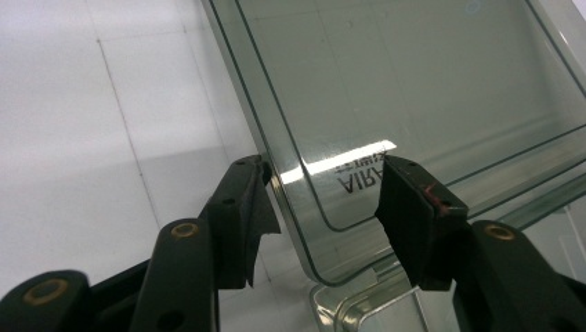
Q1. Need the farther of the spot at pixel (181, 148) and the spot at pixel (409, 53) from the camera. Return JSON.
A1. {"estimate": "spot at pixel (409, 53)"}

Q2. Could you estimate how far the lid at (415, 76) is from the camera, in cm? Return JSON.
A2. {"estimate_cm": 14.6}

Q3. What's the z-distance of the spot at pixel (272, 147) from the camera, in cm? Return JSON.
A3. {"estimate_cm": 10.3}

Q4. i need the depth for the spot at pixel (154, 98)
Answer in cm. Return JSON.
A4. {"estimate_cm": 11.2}

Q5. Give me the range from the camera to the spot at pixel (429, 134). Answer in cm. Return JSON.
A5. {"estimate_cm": 14.2}

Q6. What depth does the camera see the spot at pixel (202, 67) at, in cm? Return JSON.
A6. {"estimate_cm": 11.9}

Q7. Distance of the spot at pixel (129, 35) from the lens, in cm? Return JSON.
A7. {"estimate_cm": 11.2}

